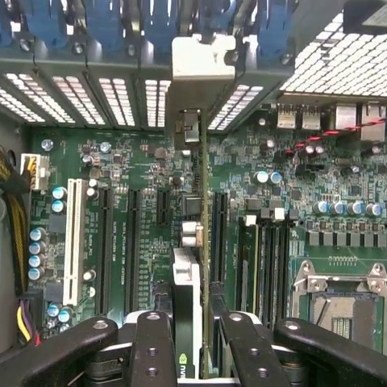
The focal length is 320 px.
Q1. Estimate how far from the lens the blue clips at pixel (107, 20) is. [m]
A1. ~0.108 meters

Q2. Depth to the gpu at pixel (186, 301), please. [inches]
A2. ~5.3 inches

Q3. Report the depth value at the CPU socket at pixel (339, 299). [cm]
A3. ~24.1 centimeters

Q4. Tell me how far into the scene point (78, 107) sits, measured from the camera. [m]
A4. ~0.175 meters

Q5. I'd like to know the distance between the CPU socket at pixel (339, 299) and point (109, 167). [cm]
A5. ~19.6 centimeters

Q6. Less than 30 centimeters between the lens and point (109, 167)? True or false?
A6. True

